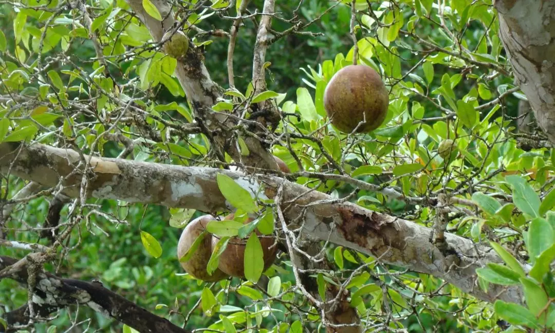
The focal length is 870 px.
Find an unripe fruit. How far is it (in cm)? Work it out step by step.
Pixel: (356, 99)
Edges: (354, 65), (358, 132)
Span in pixels = sqrt((358 - 354)**2 + (132 - 65)**2) = 67 px
Actual span ~ 12.4 cm
Depth = focal length * actual span / span in pixels = 870 * 12.4 / 67 = 161.0 cm
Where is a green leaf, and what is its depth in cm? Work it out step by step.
Pixel: (254, 259)
Edges: (254, 234), (254, 282)
Span in pixels = 282 - 234 = 48 px
Actual span ~ 8.0 cm
Depth = focal length * actual span / span in pixels = 870 * 8.0 / 48 = 145.0 cm
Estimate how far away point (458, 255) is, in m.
1.546
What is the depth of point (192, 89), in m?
1.706
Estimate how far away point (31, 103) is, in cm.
164.8
